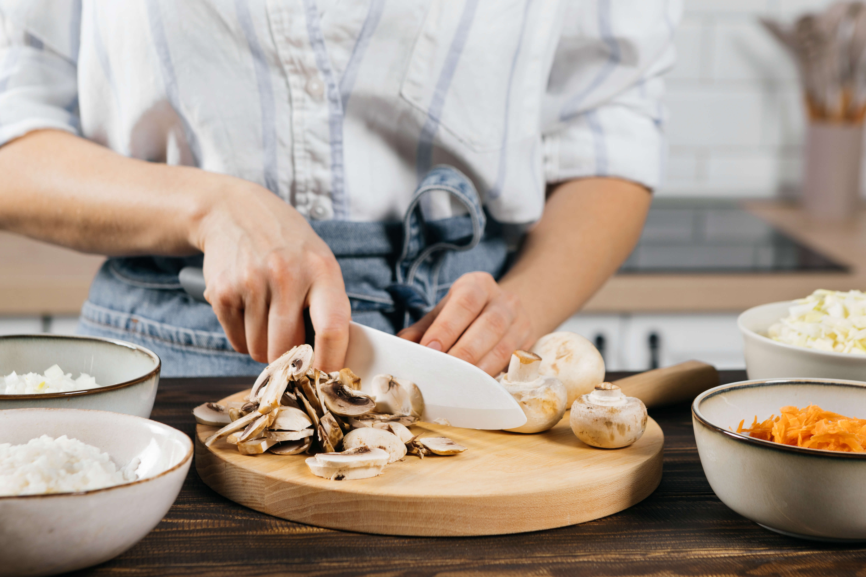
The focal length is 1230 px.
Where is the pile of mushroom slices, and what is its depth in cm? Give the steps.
Pixel: (325, 420)
Opposite edges: (197, 407), (465, 448)
Apparent size = sqrt((465 - 197)^2 + (448 - 407)^2) = 271 px
True size ≈ 17.6 cm
Distance from the camera = focal length * true size / apparent size = 1230 * 17.6 / 271 = 79.9 cm
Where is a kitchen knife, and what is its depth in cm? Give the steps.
Pixel: (420, 368)
Opposite edges: (181, 272), (524, 420)
Apparent size = sqrt((524 - 181)^2 + (420 - 272)^2) = 374 px
True size ≈ 26.3 cm
Distance from the camera = focal length * true size / apparent size = 1230 * 26.3 / 374 = 86.5 cm
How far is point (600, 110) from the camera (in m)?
1.192
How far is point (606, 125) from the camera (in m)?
1.185
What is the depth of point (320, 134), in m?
1.029
